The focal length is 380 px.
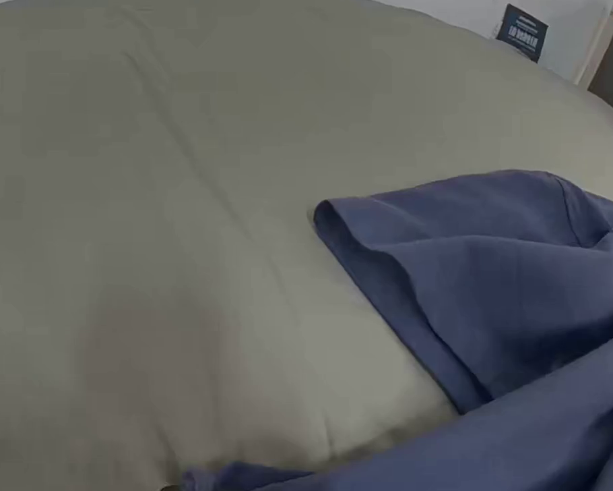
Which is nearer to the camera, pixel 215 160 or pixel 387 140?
pixel 215 160

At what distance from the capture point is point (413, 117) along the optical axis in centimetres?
29.3

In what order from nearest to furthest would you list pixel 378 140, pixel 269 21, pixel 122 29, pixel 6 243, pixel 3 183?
pixel 6 243 → pixel 3 183 → pixel 378 140 → pixel 122 29 → pixel 269 21

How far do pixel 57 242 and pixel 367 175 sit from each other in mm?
162

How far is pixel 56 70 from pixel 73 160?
0.155 metres

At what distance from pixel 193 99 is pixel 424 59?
33.7 cm

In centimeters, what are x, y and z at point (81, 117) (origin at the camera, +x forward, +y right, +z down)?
(20.5, -13.2, -8.7)

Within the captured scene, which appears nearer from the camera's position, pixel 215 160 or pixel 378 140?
pixel 215 160

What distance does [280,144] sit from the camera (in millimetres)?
216

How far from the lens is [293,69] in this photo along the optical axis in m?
0.307

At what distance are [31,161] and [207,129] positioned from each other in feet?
0.330

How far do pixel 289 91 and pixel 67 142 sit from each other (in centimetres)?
15.7

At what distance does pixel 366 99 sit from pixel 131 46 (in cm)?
21.1

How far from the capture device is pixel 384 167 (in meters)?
0.226

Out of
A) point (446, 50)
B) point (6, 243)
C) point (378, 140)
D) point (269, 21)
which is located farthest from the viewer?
point (446, 50)

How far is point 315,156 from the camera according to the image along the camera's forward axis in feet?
0.706

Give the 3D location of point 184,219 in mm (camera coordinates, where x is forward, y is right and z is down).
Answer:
(162, -52, -12)

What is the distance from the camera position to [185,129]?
0.688 ft

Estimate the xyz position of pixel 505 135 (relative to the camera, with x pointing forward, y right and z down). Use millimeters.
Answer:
(337, 192, -110)

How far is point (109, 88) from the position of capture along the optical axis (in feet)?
0.776

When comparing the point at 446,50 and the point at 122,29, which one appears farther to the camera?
the point at 446,50

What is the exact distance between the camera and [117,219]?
6.02 inches

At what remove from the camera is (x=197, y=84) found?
0.256 metres
